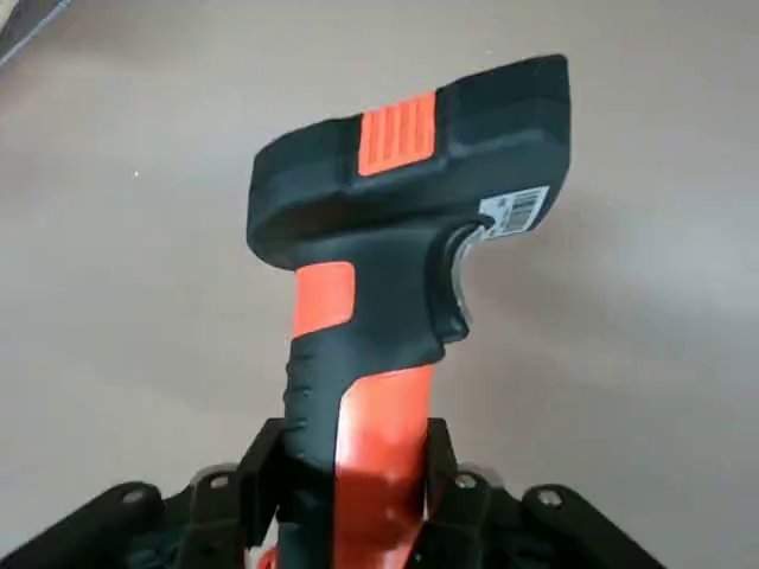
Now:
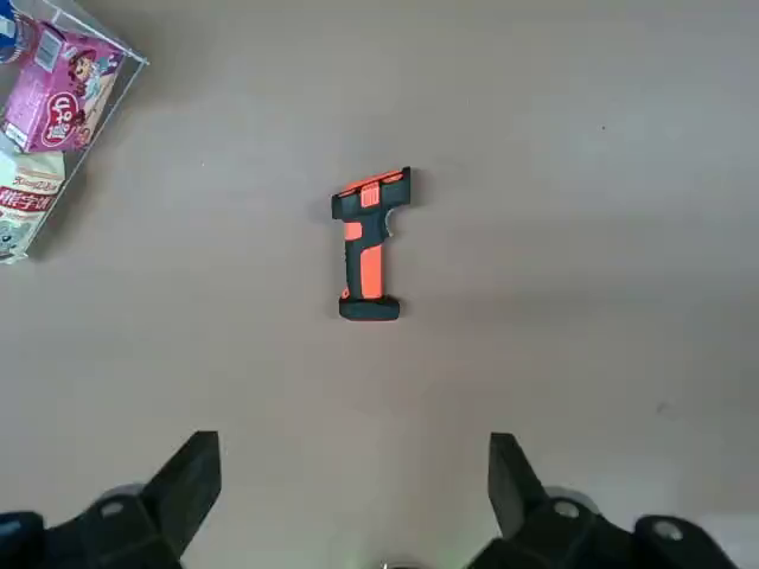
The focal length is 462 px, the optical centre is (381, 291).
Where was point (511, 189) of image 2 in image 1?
[648, 387]
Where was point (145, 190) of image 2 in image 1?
[26, 185]
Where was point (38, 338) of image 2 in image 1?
out of view
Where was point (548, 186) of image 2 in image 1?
[722, 406]
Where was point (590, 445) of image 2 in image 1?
out of view
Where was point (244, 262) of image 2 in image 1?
[145, 353]
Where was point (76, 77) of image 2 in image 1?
out of view
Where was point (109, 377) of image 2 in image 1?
out of view
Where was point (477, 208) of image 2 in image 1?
[572, 399]
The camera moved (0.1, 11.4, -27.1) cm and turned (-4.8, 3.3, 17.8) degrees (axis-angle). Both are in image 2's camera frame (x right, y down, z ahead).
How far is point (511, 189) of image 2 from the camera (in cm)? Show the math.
Same point in image 1: (648, 387)
Lens distortion: small
Without the rotation = (648, 387) rotated by (4.8, -3.3, -17.8) degrees = (622, 267)
Shift in x = 622 − 511 = 111 px
Pixels from centre = 622 − 381 = 241 px
Depth = (focal length × move right − pixels from centre × move ahead) ÷ shift = (462 × 0.1 − 241 × (-27.1)) ÷ 111 = (46.2 − (-6531.1)) ÷ 111 = 6577.3 ÷ 111 = 59.3 cm
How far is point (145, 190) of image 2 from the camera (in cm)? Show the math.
Same point in image 1: (26, 185)
Lens distortion: small
Without the rotation = (26, 185) rotated by (4.8, -3.3, -17.8) degrees = (-46, 264)
Shift in x = -46 − 145 = -191 px
Pixels from centre = -46 − 381 = -427 px
Depth = (focal length × move right − pixels from centre × move ahead) ÷ shift = (462 × 0.1 − (-427) × (-27.1)) ÷ (-191) = (46.2 − 11571.7) ÷ (-191) = -11525.5 ÷ (-191) = 60.3 cm
